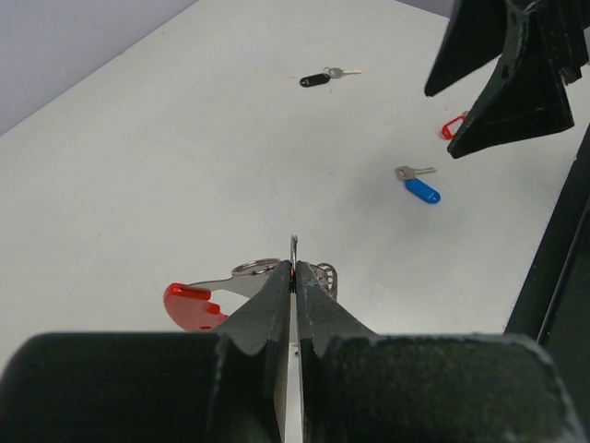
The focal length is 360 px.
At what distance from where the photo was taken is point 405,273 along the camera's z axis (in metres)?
0.406

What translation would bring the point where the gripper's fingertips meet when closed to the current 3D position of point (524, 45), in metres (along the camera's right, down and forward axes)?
(0.133, -0.122, 0.058)

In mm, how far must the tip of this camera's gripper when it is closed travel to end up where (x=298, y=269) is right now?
16

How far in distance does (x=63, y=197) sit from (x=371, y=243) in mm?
400

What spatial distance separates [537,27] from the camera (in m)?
0.197

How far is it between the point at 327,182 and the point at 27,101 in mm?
468

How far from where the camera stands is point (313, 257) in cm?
41.9

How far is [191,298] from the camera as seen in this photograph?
181 mm

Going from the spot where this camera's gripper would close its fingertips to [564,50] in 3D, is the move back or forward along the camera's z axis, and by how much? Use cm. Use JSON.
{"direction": "forward", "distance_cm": 5.4}

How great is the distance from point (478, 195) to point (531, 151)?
11.4 centimetres

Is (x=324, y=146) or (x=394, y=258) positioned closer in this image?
(x=394, y=258)

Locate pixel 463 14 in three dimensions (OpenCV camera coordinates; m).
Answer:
(0.135, -0.173, 0.291)

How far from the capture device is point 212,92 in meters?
0.563

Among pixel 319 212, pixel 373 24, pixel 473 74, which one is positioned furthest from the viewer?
pixel 373 24

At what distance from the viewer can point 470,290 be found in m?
0.395

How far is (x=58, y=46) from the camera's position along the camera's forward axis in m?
0.534

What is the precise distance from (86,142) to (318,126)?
0.336m

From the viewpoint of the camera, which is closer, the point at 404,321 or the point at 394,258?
the point at 404,321

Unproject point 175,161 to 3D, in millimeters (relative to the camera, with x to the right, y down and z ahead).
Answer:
(-167, -90, 495)

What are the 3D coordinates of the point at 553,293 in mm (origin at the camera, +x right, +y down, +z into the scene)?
(282, 72, 394)

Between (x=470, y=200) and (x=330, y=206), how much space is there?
17.7 centimetres

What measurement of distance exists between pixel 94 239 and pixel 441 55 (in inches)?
16.81

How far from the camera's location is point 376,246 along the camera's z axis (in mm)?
424

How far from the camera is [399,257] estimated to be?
0.417 metres

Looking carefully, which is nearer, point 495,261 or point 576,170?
point 495,261

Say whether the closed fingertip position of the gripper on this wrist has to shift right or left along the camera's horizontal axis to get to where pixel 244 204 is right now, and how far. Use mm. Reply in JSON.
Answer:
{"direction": "left", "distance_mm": 65}

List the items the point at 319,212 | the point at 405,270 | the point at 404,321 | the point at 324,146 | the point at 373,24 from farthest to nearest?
the point at 373,24
the point at 324,146
the point at 319,212
the point at 405,270
the point at 404,321
